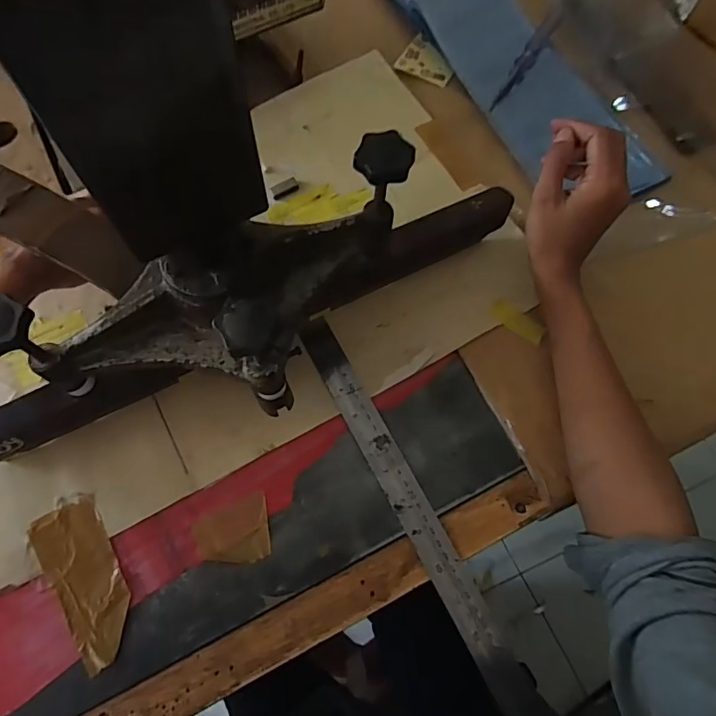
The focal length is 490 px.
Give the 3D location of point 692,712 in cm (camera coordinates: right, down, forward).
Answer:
(16.1, 17.2, 24.5)

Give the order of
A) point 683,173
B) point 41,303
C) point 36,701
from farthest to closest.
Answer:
1. point 683,173
2. point 41,303
3. point 36,701

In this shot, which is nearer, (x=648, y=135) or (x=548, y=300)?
(x=548, y=300)

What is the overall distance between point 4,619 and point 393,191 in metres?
0.475

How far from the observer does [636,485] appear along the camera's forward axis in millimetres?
338

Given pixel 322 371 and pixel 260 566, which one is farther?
pixel 322 371

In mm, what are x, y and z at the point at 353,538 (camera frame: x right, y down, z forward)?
(-5, 136, 364)

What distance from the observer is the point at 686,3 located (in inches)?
22.57

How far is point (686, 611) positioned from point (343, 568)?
20.7cm

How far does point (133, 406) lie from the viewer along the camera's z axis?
39.8 cm

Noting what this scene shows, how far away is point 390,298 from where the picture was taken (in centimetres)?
44.2

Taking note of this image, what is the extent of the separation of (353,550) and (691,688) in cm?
20.3

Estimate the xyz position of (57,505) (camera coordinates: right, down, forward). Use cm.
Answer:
(-23.5, 11.5, 36.3)

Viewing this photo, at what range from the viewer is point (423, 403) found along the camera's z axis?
412 mm

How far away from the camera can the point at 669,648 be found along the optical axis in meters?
0.267

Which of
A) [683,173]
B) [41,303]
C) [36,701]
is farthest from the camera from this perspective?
[683,173]

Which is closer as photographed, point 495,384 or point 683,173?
point 495,384

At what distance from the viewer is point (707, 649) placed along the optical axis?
0.855 ft

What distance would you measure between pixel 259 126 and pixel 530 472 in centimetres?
41.8

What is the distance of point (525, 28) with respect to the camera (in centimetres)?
52.8

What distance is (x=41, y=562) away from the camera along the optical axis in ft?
1.136

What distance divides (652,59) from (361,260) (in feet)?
1.599

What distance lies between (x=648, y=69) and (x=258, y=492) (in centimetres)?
64.2
